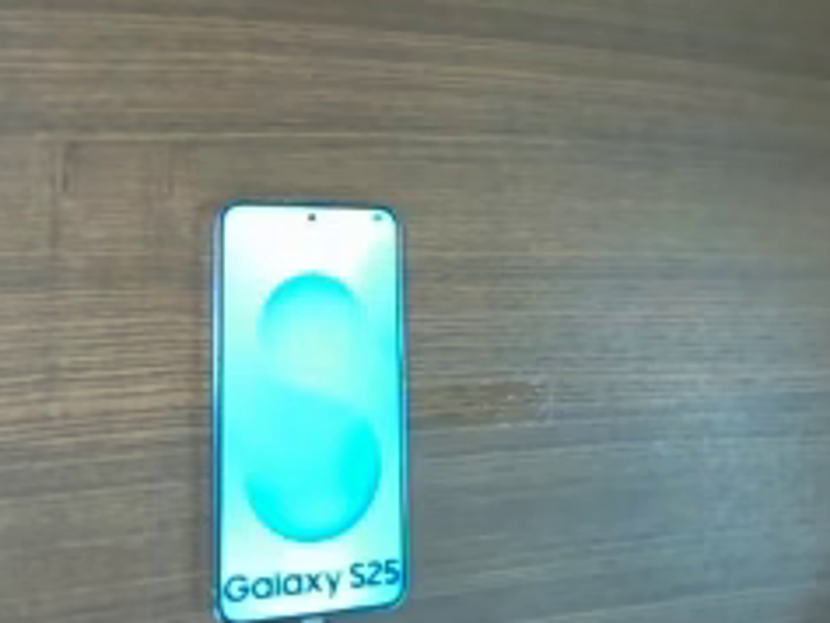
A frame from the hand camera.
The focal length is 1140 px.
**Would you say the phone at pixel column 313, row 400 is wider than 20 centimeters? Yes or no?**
No

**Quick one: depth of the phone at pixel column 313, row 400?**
The camera is 40.8 centimeters from the phone at pixel column 313, row 400.

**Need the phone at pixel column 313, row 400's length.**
14.4 centimeters, roughly.

